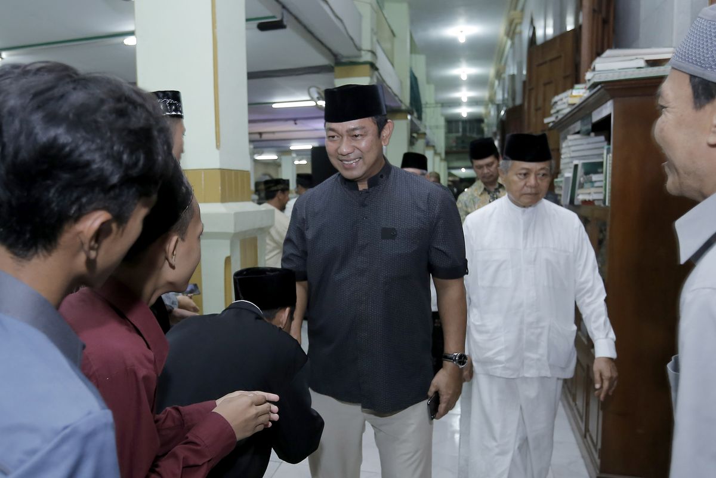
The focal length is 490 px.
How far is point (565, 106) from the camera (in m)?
3.168
